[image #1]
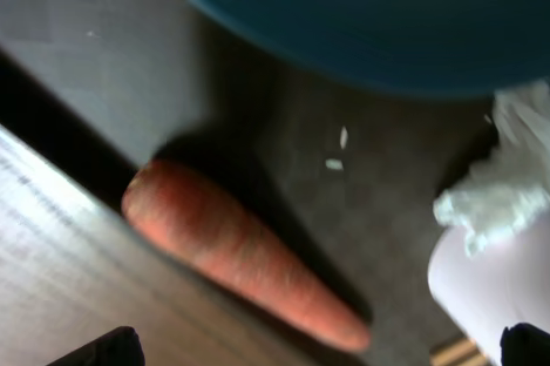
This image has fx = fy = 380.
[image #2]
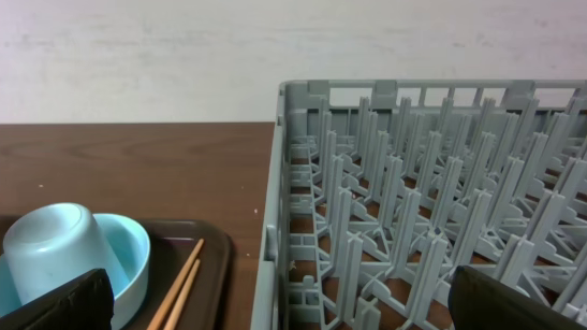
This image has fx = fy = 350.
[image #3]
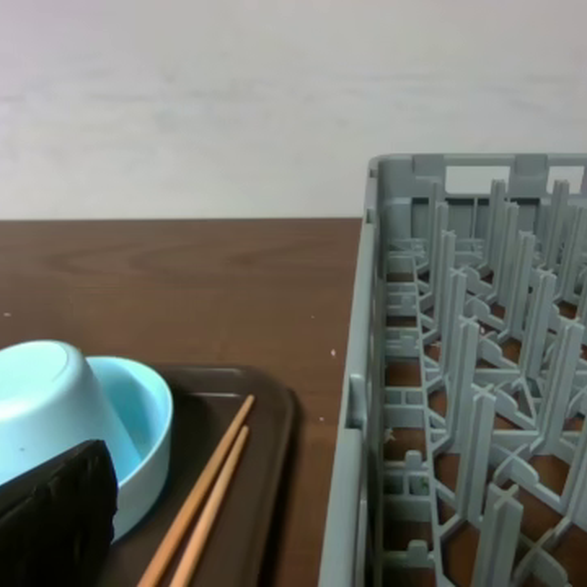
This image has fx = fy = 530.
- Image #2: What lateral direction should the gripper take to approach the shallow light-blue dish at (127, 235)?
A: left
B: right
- A
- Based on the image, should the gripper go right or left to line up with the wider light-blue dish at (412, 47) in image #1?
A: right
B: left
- A
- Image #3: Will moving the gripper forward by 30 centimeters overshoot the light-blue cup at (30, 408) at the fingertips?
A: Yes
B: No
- A
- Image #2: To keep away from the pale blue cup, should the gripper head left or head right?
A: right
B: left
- A
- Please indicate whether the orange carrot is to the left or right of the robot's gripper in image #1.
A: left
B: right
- A
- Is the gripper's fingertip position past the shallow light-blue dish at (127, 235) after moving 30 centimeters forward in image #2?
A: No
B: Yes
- B
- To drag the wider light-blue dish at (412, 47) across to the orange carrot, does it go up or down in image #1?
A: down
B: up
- A
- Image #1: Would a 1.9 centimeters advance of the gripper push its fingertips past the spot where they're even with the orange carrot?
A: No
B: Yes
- A
